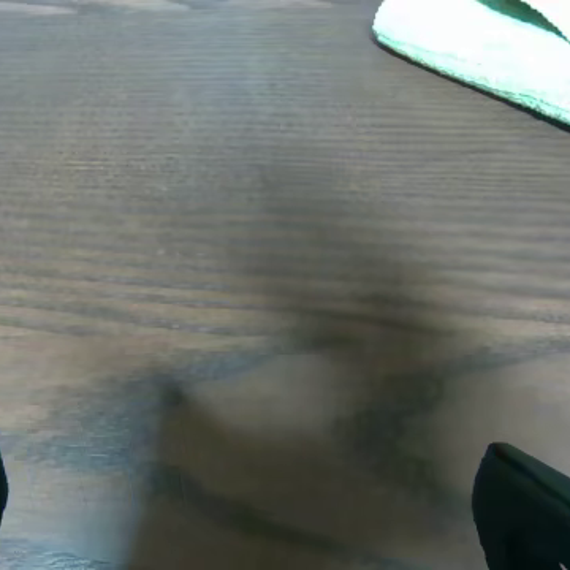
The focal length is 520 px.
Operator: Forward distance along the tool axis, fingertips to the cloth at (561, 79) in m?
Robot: 0.173 m.
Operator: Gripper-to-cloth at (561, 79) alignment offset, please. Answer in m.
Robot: 0.146 m right; 0.055 m up.
